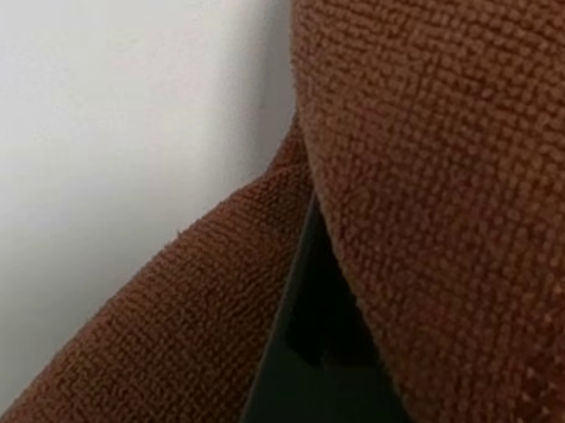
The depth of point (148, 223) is 16 centimeters.
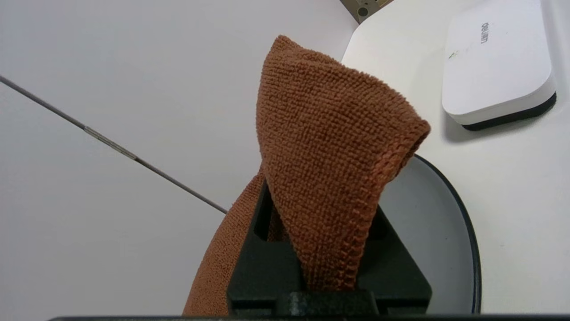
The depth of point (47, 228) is 22 centimeters.
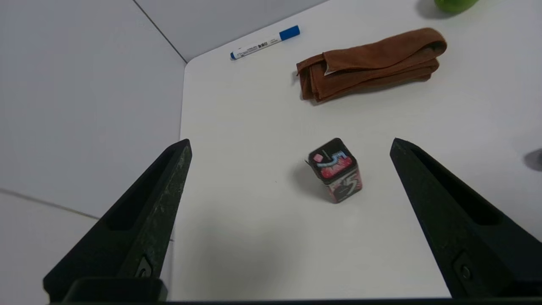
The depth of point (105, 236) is 7 centimeters.
